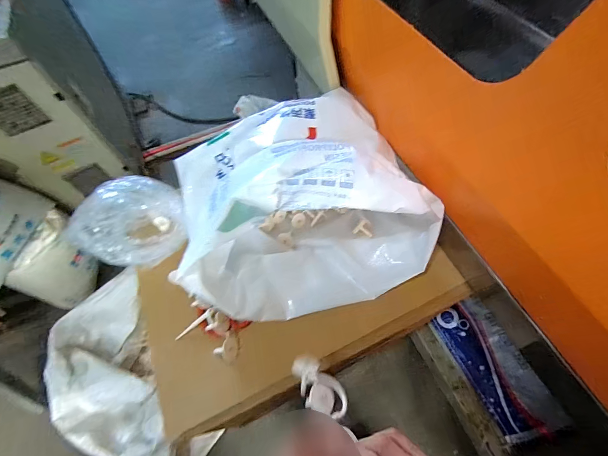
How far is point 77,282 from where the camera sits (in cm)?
124.2

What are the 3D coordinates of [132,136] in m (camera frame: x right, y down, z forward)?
(-0.911, -0.486, 1.564)

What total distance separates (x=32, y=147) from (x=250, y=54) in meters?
1.634

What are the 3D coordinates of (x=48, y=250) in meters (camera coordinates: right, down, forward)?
(-0.969, 0.085, 1.116)

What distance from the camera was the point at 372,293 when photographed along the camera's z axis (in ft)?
1.790

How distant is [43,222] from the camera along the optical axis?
1094 millimetres

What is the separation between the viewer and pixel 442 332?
997mm

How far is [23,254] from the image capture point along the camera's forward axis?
3.434ft

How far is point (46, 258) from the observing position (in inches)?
44.07

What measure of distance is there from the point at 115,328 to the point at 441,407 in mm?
1239

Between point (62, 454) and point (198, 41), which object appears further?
point (198, 41)

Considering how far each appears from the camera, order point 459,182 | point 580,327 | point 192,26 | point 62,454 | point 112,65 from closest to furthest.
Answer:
point 580,327 → point 459,182 → point 62,454 → point 112,65 → point 192,26

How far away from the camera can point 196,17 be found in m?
1.998

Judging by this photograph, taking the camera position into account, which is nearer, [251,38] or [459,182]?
[459,182]

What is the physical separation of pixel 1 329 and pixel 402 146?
58.13 inches

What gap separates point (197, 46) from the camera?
2.050m

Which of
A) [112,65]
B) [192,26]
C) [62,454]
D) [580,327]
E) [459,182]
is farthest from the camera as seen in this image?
[192,26]

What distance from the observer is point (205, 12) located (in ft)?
6.614

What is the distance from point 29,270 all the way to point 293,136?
1183 mm

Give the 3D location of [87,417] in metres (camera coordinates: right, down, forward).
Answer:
(-0.751, 0.657, 1.020)

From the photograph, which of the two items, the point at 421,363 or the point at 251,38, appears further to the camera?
the point at 251,38

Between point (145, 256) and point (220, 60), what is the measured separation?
2072mm

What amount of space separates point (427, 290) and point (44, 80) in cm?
128.1
